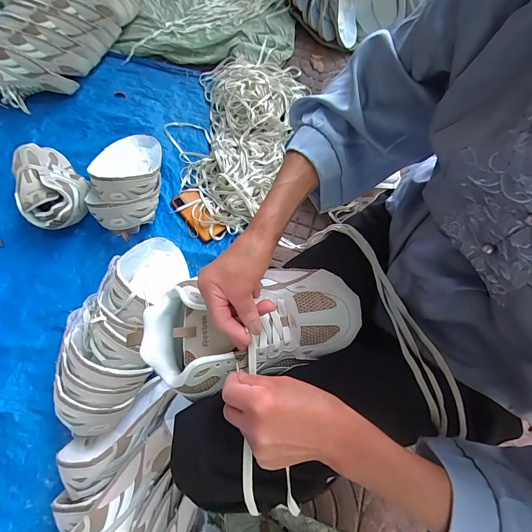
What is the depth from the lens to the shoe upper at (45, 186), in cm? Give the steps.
Edge pixels: (50, 147), (50, 230)
Actual size across the view ≈ 20.9 cm
Size in the image = 230 − 147 = 83 px
Focal length ≈ 300 px
Distance = focal length × actual size / size in the image = 300 × 20.9 / 83 = 75.5 cm
